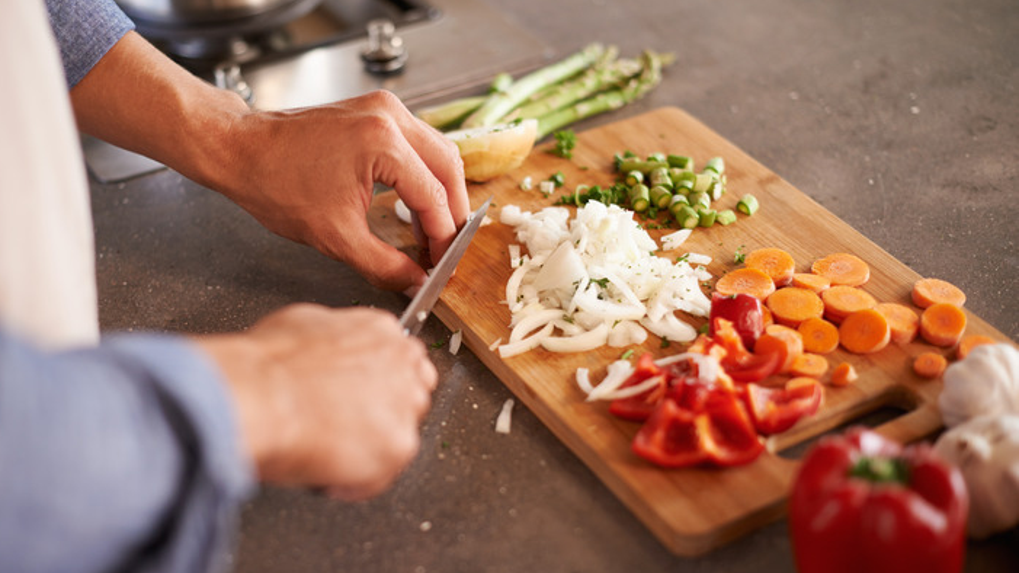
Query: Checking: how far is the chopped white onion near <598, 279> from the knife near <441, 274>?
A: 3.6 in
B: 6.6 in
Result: A
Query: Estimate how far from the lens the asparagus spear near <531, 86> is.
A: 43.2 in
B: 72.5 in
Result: A
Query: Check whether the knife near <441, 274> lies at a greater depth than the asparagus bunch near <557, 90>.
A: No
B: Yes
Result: A
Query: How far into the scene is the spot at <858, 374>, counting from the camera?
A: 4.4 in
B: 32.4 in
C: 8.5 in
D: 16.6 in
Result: B
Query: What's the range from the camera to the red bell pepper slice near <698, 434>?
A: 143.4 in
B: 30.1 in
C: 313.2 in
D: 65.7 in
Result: B
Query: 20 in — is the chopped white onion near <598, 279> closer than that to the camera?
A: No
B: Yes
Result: A
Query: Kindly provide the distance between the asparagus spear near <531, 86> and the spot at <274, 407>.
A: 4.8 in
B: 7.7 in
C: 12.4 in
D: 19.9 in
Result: D
